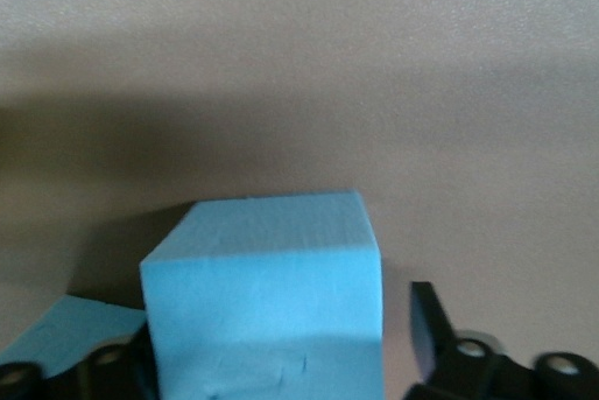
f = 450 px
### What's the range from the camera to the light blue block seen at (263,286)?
11 cm

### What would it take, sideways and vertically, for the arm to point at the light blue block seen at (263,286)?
left by 1 cm / up by 3 cm

